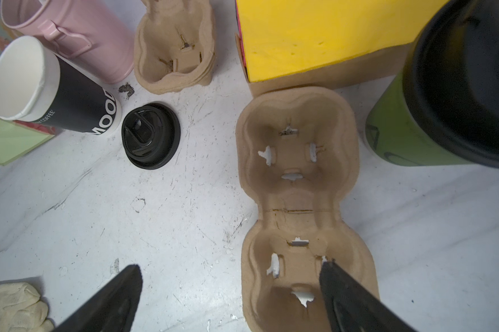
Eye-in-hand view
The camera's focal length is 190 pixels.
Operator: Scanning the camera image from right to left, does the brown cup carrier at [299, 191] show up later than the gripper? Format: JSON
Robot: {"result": "no"}
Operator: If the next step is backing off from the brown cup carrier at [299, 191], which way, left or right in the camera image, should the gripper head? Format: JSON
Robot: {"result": "left"}
